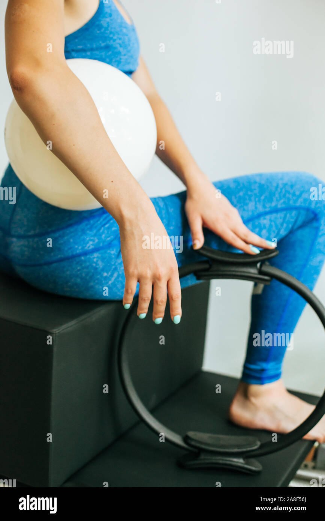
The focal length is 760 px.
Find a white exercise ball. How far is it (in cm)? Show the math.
Pixel: (115, 121)
Endpoints: (20, 180), (144, 96)
Size in the image = sqrt((144 - 20)^2 + (180 - 96)^2) = 150 px
Real size: about 22.5 cm
Depth = focal length * real size / size in the image = 760 * 22.5 / 150 = 114.0 cm
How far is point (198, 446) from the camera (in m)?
1.315
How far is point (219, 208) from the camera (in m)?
1.306
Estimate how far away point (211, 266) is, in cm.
128.5
